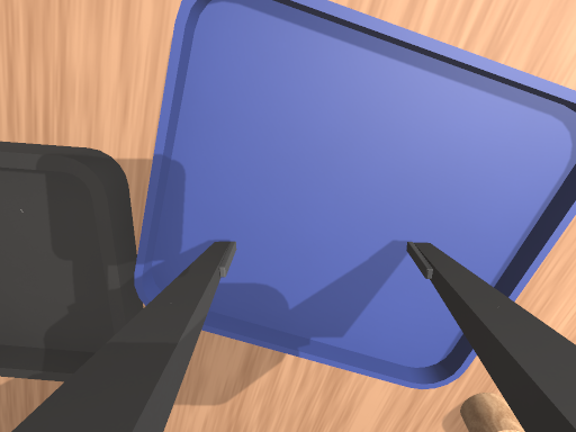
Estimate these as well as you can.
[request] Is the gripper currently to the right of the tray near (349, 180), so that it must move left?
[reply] No
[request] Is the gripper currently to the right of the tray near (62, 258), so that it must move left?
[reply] Yes
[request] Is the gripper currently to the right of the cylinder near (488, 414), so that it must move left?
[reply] No
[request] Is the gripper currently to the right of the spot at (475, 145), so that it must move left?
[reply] No
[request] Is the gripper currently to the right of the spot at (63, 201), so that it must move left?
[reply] Yes
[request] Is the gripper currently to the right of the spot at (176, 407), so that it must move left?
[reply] Yes
